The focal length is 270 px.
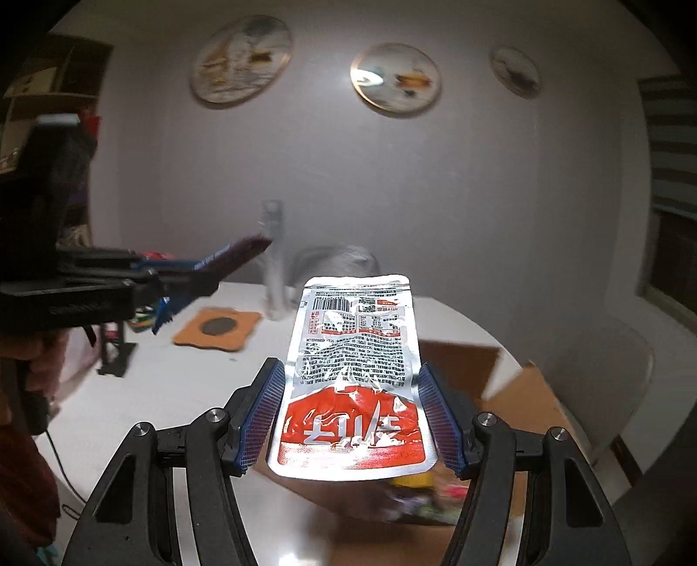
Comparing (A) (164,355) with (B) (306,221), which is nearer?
(A) (164,355)

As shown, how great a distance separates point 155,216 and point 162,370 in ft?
4.123

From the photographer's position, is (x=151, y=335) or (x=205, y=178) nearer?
(x=151, y=335)

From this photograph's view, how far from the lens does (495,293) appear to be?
136.0 centimetres

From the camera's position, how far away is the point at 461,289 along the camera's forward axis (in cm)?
133.9

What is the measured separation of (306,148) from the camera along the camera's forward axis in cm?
107.8

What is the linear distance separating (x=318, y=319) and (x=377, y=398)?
53 mm

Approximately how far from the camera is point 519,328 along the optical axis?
58.51 inches

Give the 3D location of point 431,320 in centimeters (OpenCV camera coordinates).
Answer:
(23.1, 7.0, 71.4)

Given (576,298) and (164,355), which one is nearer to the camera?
(164,355)

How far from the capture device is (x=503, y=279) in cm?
132.4

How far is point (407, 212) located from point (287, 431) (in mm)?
1196

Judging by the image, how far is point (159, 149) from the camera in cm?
108.1

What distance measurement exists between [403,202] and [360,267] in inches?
26.23

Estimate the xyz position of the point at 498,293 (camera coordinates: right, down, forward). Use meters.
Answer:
(0.858, -0.006, 1.361)

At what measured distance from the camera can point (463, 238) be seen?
4.015ft

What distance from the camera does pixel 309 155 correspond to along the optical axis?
1088 millimetres

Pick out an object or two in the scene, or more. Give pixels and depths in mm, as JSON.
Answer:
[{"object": "open cardboard box", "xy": [462, 362], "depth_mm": 242}, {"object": "silver-and-red pouch", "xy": [355, 370], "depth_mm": 127}]
